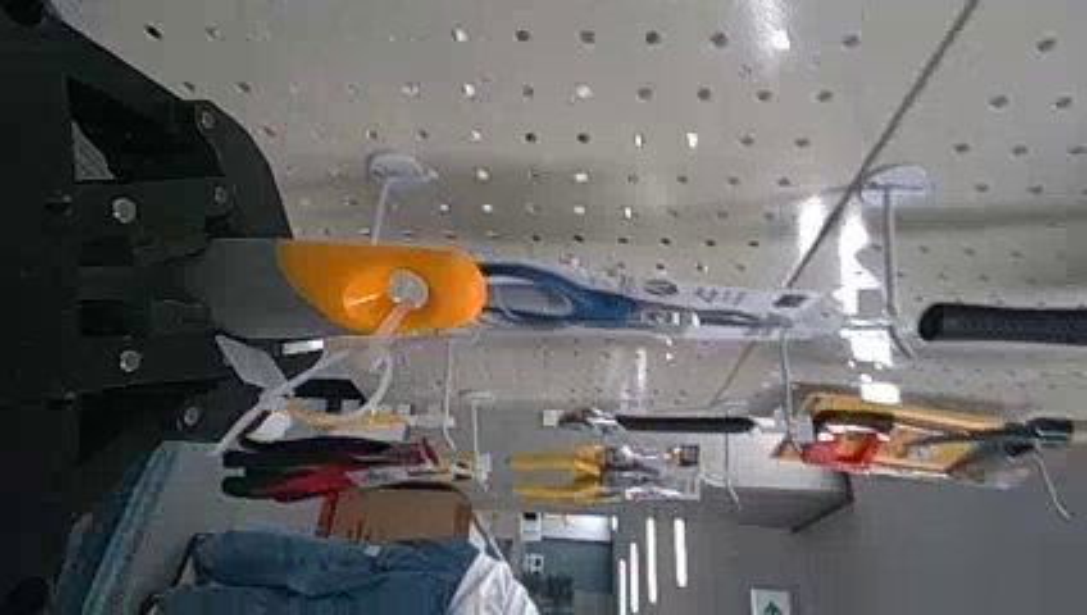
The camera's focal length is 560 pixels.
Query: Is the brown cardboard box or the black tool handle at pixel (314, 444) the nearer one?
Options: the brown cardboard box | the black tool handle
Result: the black tool handle
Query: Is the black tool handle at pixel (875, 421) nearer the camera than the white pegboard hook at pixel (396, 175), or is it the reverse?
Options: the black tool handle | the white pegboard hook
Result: the white pegboard hook
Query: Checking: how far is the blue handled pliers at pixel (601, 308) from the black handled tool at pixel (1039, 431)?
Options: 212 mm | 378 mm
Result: 378 mm
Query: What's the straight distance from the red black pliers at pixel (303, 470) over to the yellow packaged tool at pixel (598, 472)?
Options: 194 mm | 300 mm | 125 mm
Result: 300 mm
